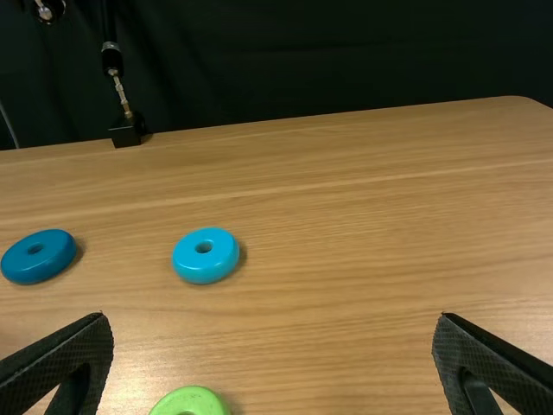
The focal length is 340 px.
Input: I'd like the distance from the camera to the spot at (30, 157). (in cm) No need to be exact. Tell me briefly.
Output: The spot at (30, 157) lies at roughly 58 cm from the camera.
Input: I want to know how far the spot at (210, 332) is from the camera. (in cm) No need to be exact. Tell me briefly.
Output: Measured from the camera, the spot at (210, 332) is 26 cm away.
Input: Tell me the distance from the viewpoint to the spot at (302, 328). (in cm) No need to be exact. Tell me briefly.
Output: Looking through the camera, the spot at (302, 328) is about 26 cm away.
